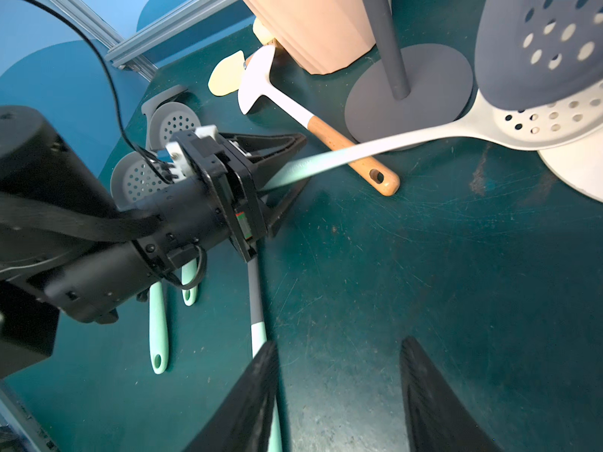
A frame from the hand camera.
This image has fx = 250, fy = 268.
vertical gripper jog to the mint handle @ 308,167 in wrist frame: up by 1.9 cm
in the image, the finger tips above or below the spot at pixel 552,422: above
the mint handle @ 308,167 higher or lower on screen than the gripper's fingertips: higher
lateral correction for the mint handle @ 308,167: left by 2.2 cm
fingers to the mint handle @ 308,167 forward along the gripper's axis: 16.0 cm
